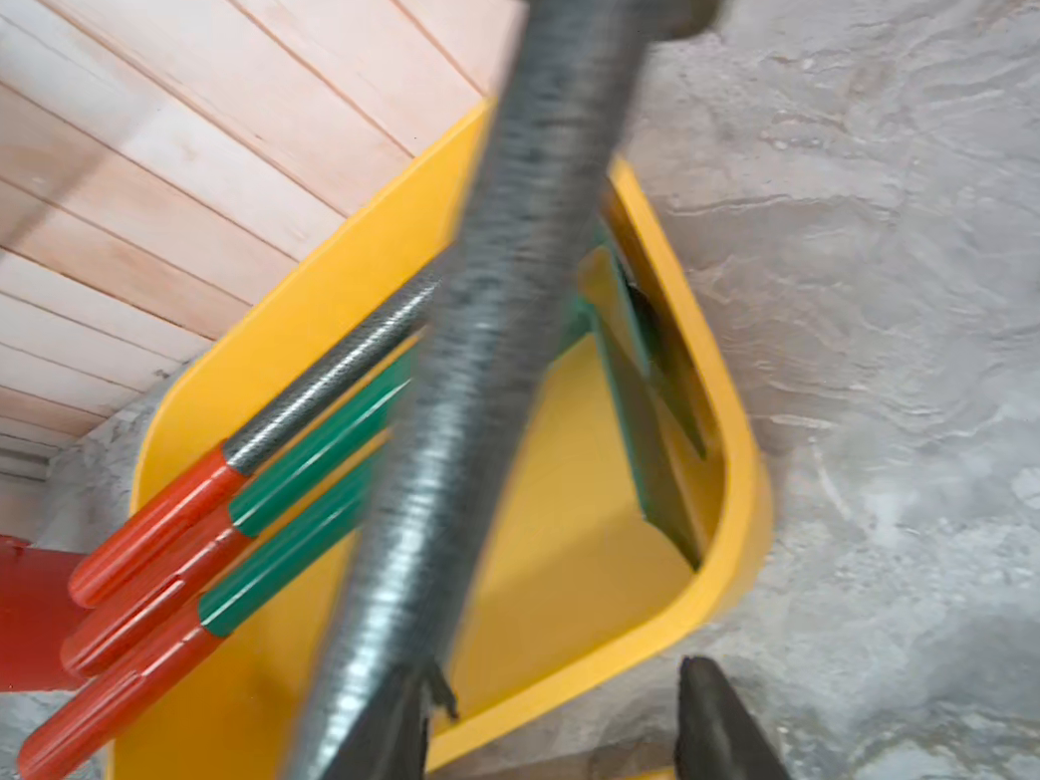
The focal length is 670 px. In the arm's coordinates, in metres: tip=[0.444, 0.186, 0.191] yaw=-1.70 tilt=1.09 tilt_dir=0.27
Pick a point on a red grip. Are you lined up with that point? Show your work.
Red grip: at (211, 483)
Going straight down, the gripper lands at: (871, 705)
Gap right in the picture: about -0.287 m
Gap up in the picture: about 0.091 m
Picture right, in the arm's axes = (cos(yaw), sin(yaw)) = (cos(-1.70), sin(-1.70)) = (-0.129, -0.992)
Picture up, in the arm's axes = (-sin(yaw), cos(yaw)) = (0.992, -0.129)
Move = gap right * picture right + gap up * picture up = -0.287 * (-0.129, -0.992) + 0.091 * (0.992, -0.129) = (0.127, 0.273) m
New position = tip + move = (0.444, 0.186) + (0.127, 0.273) = (0.571, 0.459) m
Distance to move = sqrt(0.127^2 + 0.273^2) = 0.301 m
Lined up (within 0.02 m)? 0.301 >= 0.02, so no
